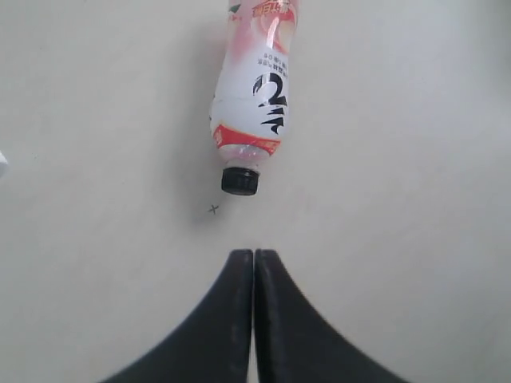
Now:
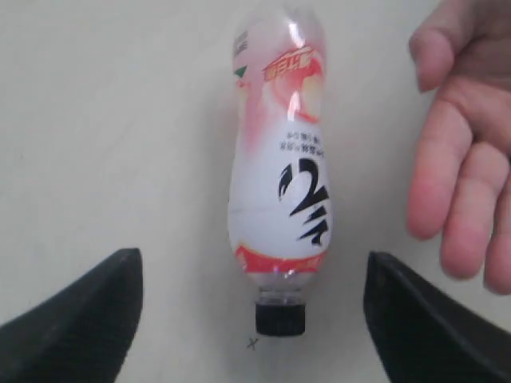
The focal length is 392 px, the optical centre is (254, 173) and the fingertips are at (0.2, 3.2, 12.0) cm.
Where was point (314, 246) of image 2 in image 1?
[272, 132]
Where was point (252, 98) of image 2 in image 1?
[242, 27]
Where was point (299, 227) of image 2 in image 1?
[264, 115]
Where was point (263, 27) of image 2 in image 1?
out of view
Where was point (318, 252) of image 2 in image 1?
[274, 138]
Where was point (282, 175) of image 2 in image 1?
[256, 80]
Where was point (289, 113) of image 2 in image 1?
[267, 41]
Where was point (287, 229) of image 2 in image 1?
[255, 114]
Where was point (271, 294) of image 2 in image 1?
[236, 163]
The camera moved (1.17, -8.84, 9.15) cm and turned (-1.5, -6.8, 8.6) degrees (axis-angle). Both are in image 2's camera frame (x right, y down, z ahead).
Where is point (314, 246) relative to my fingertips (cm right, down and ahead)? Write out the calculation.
Same point in image 1: (272, 132)
Lens distortion: small
With the camera's turn undone = (272, 132) rotated by (1.5, 6.8, -8.6) degrees = (312, 115)
Shift in y = 115 - 246 = -131 px
Pixels from centre = 115 - 173 = -58 px
Depth = (focal length * move down - pixels from centre * move ahead) / shift = (392 * (-8.84) - (-58) * 9.15) / (-131) = (-3465.28 - (-530.7)) / (-131) = -2934.58 / (-131) = 22.4 cm
Right of the camera = (x - centre x) * depth / focal length = (314 - 254) * 22.4 / 392 = 3.4 cm
Down from the camera = (y - centre y) * depth / focal length = (246 - 173) * 22.4 / 392 = 4.2 cm
Offset = (right, down, depth) - fingertips = (3.4, 4.2, 22.4) - (0.2, 3.2, 12.0) = (3.2, 1.0, 10.4) cm
Between the fingers? no
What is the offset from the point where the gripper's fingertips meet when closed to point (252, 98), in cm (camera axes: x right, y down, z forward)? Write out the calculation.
Same point in image 1: (242, 27)
Lens distortion: small
With the camera's turn undone = (242, 27) rotated by (1.5, 6.8, -8.6) degrees = (266, 15)
Shift in y = 15 - 98 = -83 px
Pixels from centre = 15 - 173 = -158 px
Depth = (focal length * move down - pixels from centre * move ahead) / shift = (392 * (-8.84) - (-158) * 9.15) / (-83) = (-3465.28 - (-1445.7)) / (-83) = -2019.58 / (-83) = 24.3 cm
Right of the camera = (x - centre x) * depth / focal length = (252 - 254) * 24.3 / 392 = -0.1 cm
Down from the camera = (y - centre y) * depth / focal length = (98 - 173) * 24.3 / 392 = -4.6 cm
Offset = (right, down, depth) - fingertips = (-0.1, -4.6, 24.3) - (0.2, 3.2, 12.0) = (-0.3, -7.8, 12.3) cm
Between the fingers? no
